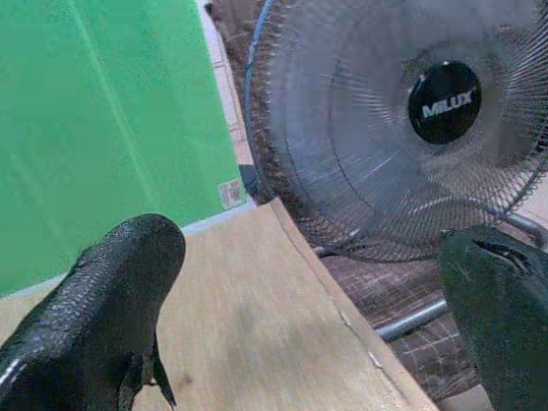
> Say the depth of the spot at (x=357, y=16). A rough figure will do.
0.38m
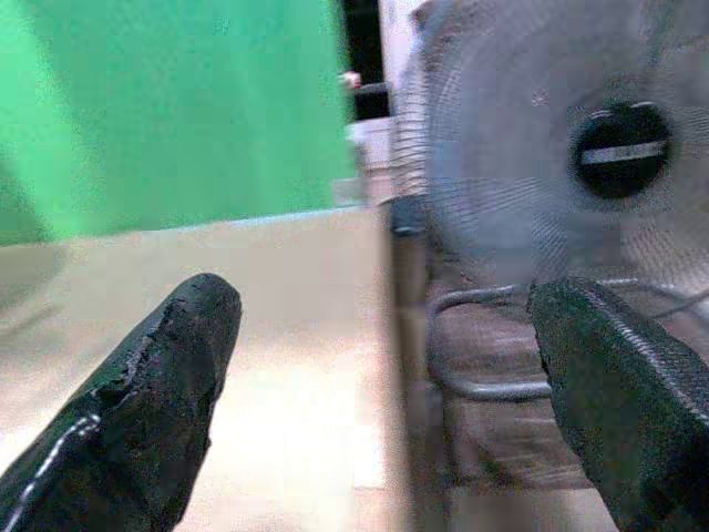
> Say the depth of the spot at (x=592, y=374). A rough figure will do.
0.08m
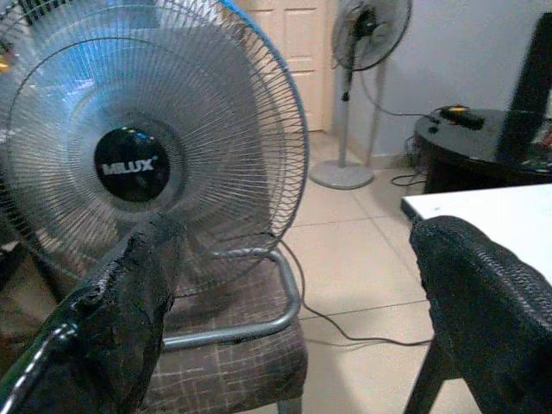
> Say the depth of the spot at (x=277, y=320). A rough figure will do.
0.57m
